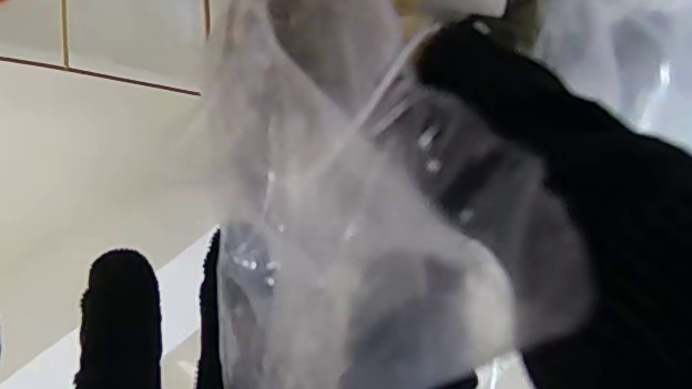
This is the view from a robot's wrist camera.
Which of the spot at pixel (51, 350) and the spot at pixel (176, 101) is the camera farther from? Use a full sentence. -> Ranking the spot at pixel (51, 350) and the spot at pixel (176, 101) by depth, the farther comes out as the spot at pixel (176, 101).
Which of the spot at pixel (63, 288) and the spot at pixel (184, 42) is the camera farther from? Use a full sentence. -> Ranking the spot at pixel (63, 288) and the spot at pixel (184, 42) by depth, the farther comes out as the spot at pixel (184, 42).
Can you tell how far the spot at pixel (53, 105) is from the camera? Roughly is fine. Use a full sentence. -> The depth of the spot at pixel (53, 105) is 366mm.
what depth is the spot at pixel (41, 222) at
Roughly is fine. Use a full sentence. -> The distance from the camera to the spot at pixel (41, 222) is 353mm.
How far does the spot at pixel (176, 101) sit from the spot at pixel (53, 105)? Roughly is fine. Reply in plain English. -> Straight-line distance, the spot at pixel (53, 105) to the spot at pixel (176, 101): 88mm.
